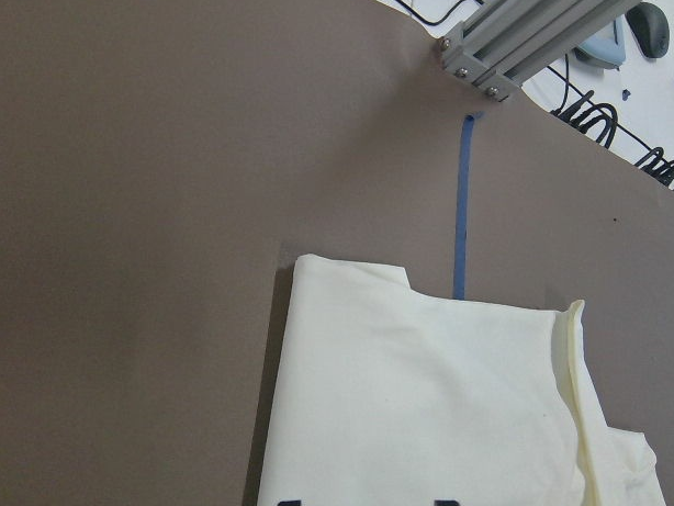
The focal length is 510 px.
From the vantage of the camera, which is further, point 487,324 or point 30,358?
point 487,324

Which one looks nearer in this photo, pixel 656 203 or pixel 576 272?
pixel 576 272

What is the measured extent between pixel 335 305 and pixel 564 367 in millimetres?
199

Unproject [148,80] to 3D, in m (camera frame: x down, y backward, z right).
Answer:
(-0.093, -0.274, -0.101)

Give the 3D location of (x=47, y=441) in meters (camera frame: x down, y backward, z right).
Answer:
(0.076, -0.205, -0.117)

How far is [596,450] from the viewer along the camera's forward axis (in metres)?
0.363

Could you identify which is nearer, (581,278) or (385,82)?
(385,82)

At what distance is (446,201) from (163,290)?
20.9cm

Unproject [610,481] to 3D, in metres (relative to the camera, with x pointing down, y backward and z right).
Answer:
(0.161, -0.360, 0.194)

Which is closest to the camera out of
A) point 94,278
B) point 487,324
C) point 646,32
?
point 94,278

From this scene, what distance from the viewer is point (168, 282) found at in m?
0.248

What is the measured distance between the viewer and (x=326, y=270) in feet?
0.960

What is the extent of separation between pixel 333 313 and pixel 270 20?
0.194 meters

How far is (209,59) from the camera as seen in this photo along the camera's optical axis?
0.298 m

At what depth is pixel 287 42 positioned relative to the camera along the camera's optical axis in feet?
1.090

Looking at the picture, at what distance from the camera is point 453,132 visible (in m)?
0.392

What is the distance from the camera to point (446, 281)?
34.3 cm

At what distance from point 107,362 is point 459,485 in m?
0.207

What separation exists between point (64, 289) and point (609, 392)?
1.271 ft

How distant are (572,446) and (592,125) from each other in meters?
0.379

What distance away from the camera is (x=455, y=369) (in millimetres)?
322

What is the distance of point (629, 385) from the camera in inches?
16.28

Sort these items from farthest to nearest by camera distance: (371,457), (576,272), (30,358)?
1. (576,272)
2. (371,457)
3. (30,358)
